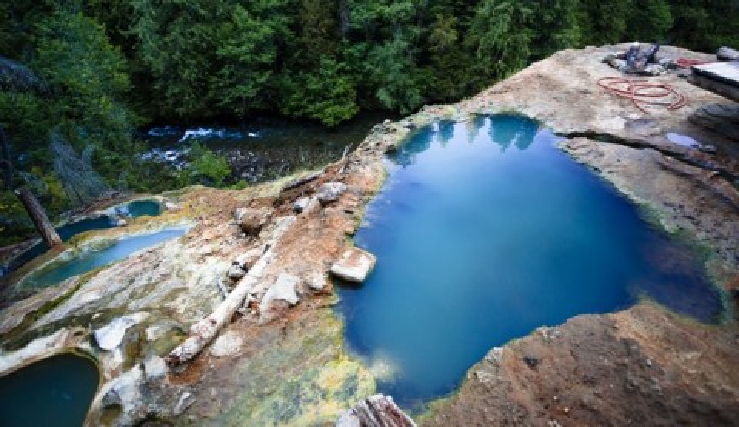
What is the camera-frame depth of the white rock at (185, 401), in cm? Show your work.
Opposite edges: (172, 413), (192, 393)
Physical span across the view ≈ 30.5 cm
Span in the image = sqrt((192 - 172)^2 + (413 - 393)^2) = 28 px
Focal length ≈ 430 px
Distance from the camera = focal length * physical span / span in the image = 430 * 30.5 / 28 = 468.4 cm
